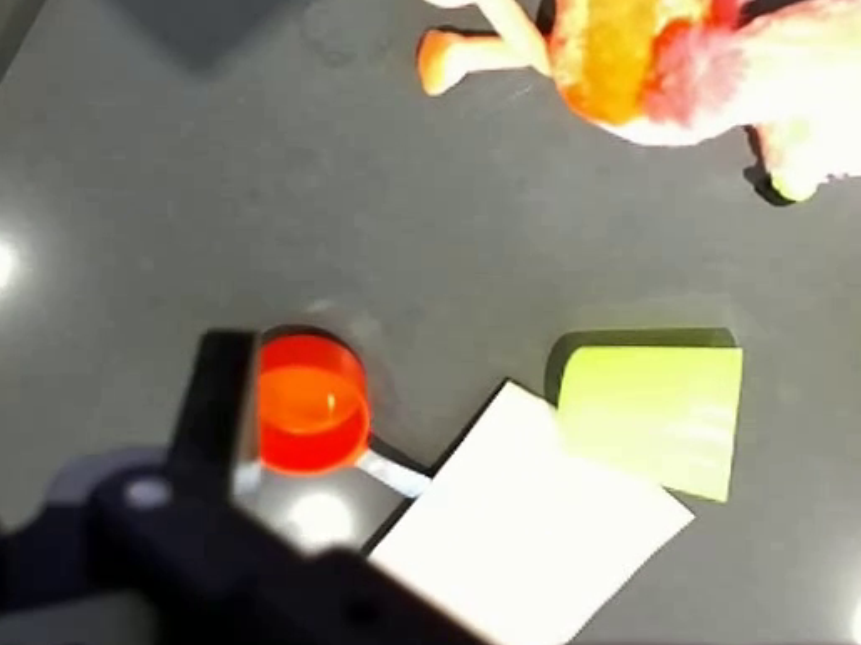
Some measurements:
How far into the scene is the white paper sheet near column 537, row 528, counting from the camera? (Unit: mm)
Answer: 698 millimeters
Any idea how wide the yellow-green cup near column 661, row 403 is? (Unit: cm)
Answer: 8.5 centimeters
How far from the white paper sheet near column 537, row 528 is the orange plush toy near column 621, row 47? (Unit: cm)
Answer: 29.8 centimeters
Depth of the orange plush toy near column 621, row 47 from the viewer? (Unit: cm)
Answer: 53.0 centimeters
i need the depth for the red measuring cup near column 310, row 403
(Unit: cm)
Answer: 68.5 centimeters
